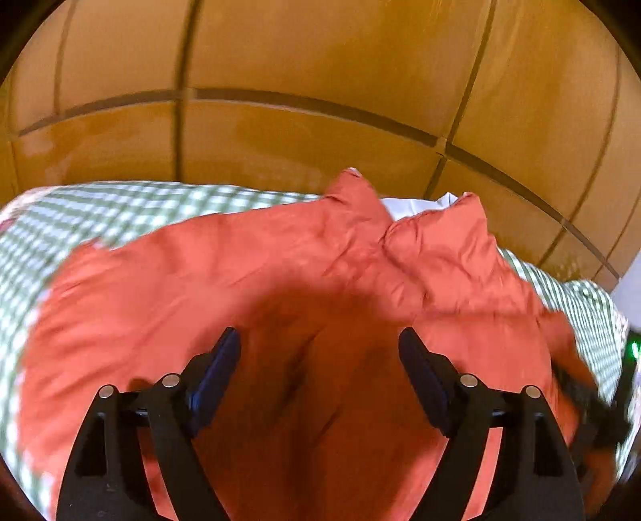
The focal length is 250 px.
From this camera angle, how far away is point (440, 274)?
0.792ft

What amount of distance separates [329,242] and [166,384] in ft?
0.682

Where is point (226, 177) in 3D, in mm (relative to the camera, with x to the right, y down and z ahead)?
(-162, -153, 392)

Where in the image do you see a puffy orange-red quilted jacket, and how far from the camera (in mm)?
[248, 273], 213 mm

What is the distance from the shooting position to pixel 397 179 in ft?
1.262

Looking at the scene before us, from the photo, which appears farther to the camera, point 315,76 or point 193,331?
point 315,76

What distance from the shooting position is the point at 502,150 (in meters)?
0.316

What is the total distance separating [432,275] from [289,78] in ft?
1.063

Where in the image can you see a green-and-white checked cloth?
(80, 217)

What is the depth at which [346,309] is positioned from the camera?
0.687ft

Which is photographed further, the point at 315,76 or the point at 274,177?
the point at 274,177

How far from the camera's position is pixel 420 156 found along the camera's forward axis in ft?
1.155

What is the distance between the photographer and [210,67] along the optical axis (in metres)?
0.254

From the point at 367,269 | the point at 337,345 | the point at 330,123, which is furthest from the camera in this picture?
the point at 330,123

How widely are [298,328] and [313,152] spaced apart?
0.286 m

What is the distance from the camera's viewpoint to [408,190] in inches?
15.66

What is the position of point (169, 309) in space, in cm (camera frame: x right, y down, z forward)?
(-12.2, 3.6, 17.3)

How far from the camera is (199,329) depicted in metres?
0.169

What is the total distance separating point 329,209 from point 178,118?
31.3cm
